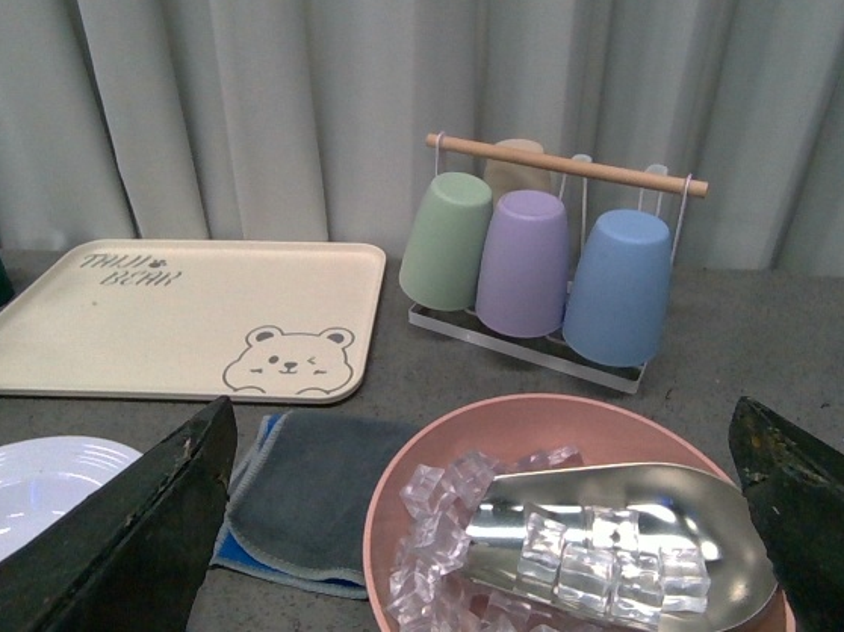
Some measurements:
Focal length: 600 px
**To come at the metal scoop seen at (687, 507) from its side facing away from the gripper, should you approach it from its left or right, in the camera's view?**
Right

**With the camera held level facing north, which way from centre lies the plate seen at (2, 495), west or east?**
West

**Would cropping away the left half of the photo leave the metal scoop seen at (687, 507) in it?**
Yes

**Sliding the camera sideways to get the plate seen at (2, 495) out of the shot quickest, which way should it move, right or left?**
Right

